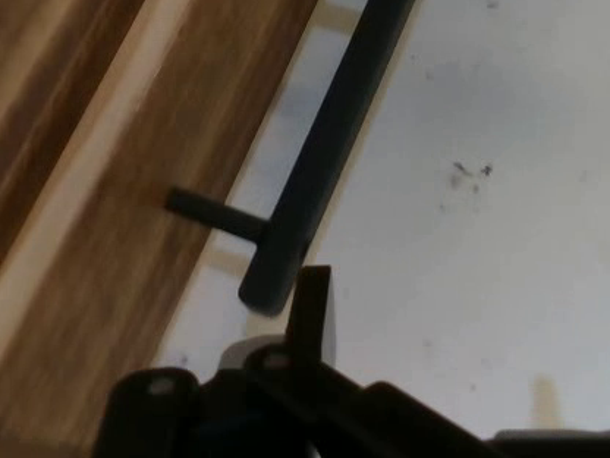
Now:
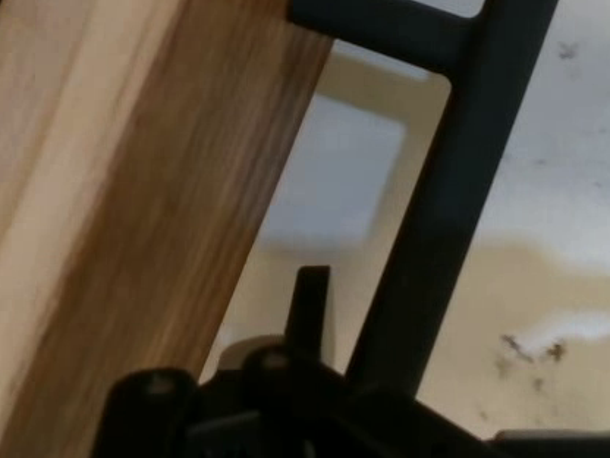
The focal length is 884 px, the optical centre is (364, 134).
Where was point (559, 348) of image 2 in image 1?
[483, 168]
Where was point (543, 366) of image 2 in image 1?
[473, 178]
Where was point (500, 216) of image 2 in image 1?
[449, 97]
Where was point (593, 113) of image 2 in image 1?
[505, 38]
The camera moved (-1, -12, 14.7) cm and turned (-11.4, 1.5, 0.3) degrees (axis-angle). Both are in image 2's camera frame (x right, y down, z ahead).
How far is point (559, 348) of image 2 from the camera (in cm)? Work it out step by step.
Same point in image 1: (483, 168)
Lens distortion: small
Without the rotation = (483, 168) rotated by (11.4, -1.5, -0.3) degrees = (460, -10)
Disparity in y = -10 - 348 = -358 px
Pixels from centre = -10 - 134 = -144 px
Depth = (focal length · move down - pixels from centre · move ahead) / disparity = (884 · (-12) - (-144) · 14.7) / (-358) = (-10608 - (-2116.8)) / (-358) = -8491.2 / (-358) = 23.7 cm
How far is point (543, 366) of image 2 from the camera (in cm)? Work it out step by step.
Same point in image 1: (473, 178)
Lens distortion: small
Without the rotation = (473, 178) rotated by (11.4, -1.5, -0.3) degrees = (450, 1)
Disparity in y = 1 - 366 = -365 px
Pixels from centre = 1 - 134 = -133 px
Depth = (focal length · move down - pixels from centre · move ahead) / disparity = (884 · (-12) - (-133) · 14.7) / (-365) = (-10608 - (-1955.1)) / (-365) = -8652.9 / (-365) = 23.7 cm
